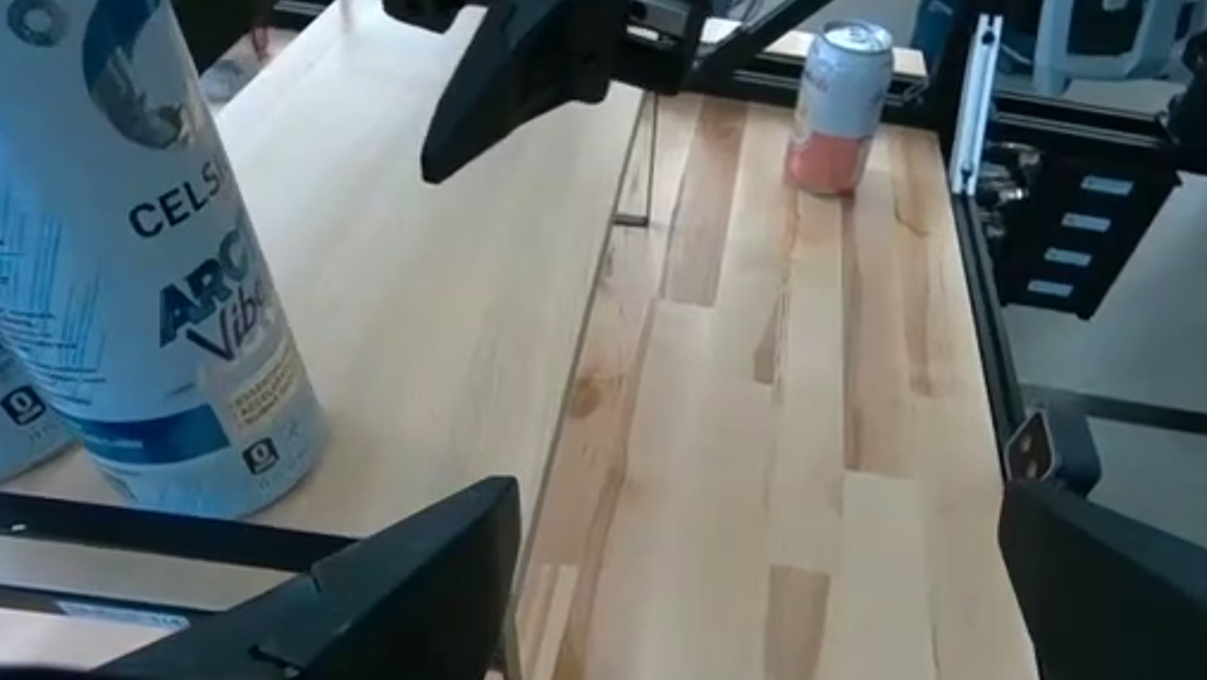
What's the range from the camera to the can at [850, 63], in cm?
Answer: 56.1 cm, roughly.
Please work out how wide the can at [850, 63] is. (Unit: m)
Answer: Roughly 0.062 m.
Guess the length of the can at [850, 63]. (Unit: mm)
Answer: It's about 128 mm long.
